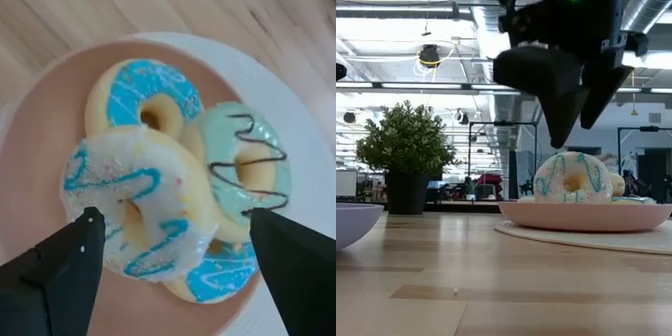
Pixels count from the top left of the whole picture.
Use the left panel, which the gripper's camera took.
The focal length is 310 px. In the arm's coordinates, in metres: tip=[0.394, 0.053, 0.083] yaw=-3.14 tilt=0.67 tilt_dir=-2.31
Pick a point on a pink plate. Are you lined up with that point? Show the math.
Pink plate: at (25, 136)
Where the gripper would land if lowered vertically: (136, 215)
Gap right in the image ≈ -0.044 m
Gap up in the image ≈ 0.040 m
Image right, in the arm's axes = (cos(yaw), sin(yaw)) = (cos(-3.14), sin(-3.14)) = (-1.000, -0.002)
Image up, in the arm's axes = (-sin(yaw), cos(yaw)) = (0.002, -1.000)
Move = gap right * image right + gap up * image up = -0.044 * (-1.000, -0.002) + 0.040 * (0.002, -1.000) = (0.044, -0.040) m
New position = tip + move = (0.394, 0.053) + (0.044, -0.040) = (0.438, 0.013) m
Distance to move = sqrt(0.044^2 + (-0.040)^2) = 0.059 m
Lined up (within 0.02 m)? 0.059 >= 0.02, so no
